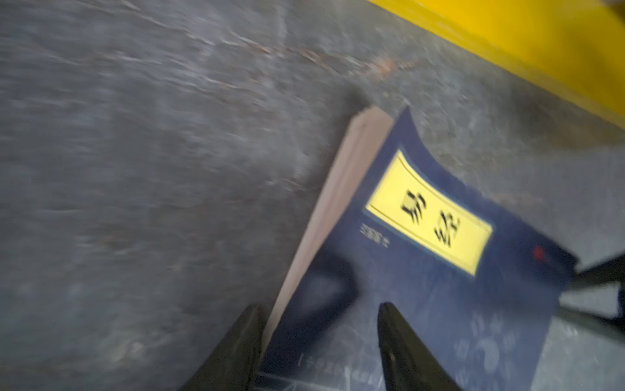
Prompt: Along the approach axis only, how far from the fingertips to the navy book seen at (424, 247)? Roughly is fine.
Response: 0.03 meters.

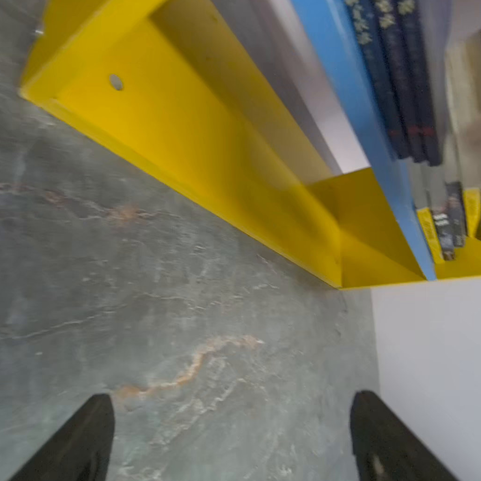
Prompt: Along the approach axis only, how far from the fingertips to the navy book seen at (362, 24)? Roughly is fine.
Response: 0.11 meters.

